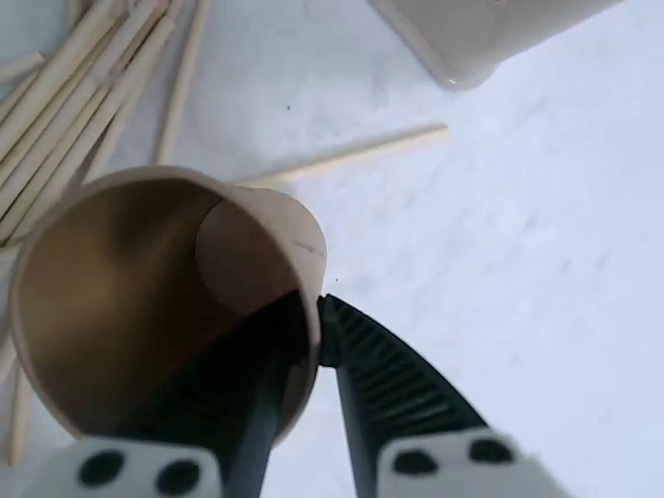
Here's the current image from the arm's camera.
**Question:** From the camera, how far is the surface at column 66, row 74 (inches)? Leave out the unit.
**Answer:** 7.3

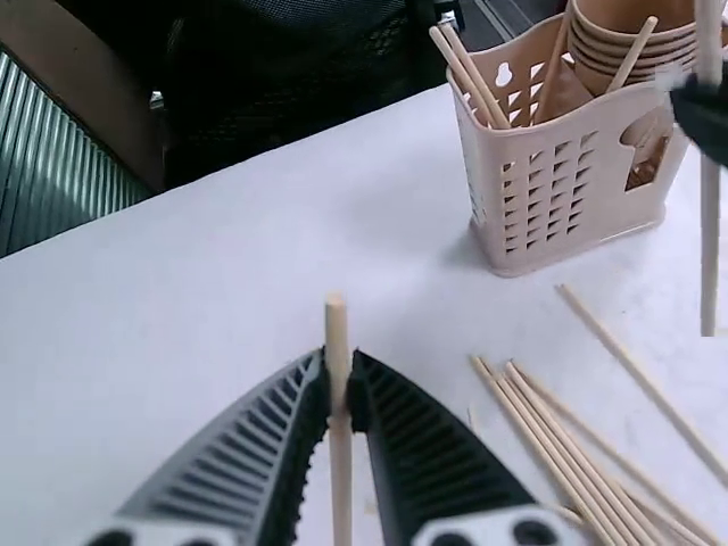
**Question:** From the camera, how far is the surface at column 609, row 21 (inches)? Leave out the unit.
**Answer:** 11.4

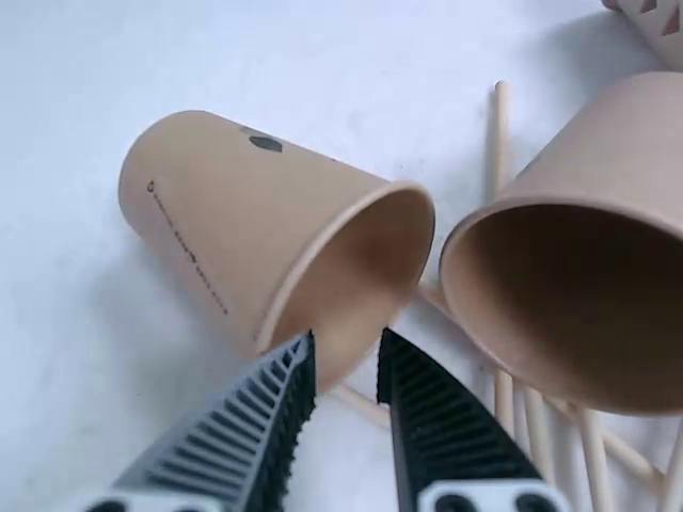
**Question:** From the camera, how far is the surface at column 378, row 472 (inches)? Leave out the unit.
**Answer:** 5.8

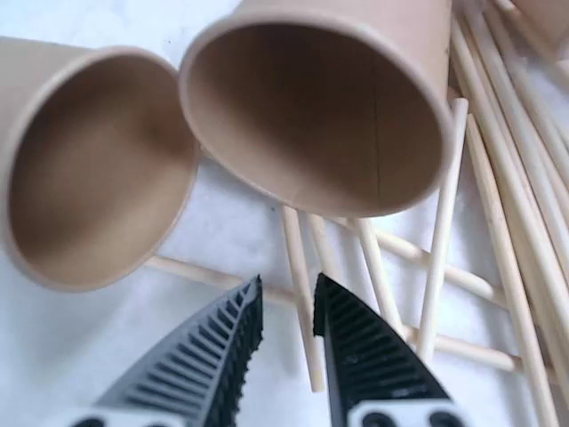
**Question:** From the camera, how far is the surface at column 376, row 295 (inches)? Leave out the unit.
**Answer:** 5.1

